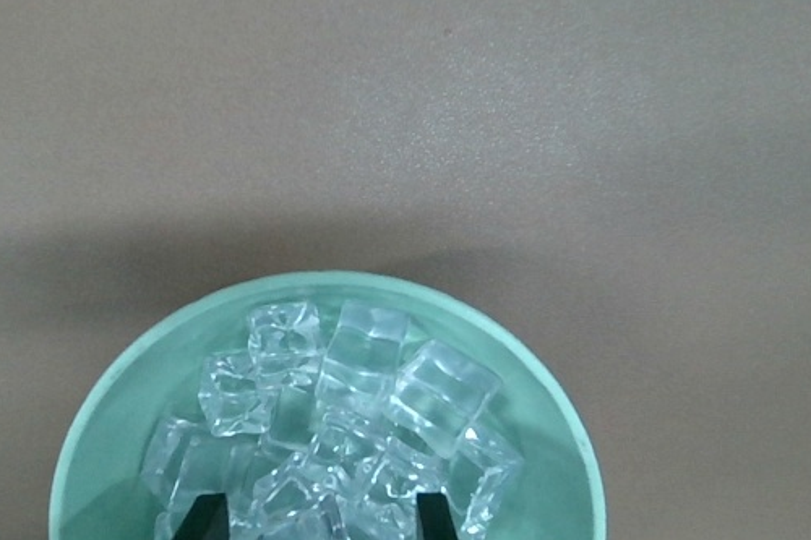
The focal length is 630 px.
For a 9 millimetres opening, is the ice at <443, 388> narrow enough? No.
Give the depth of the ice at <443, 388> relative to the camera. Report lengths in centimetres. 16.6
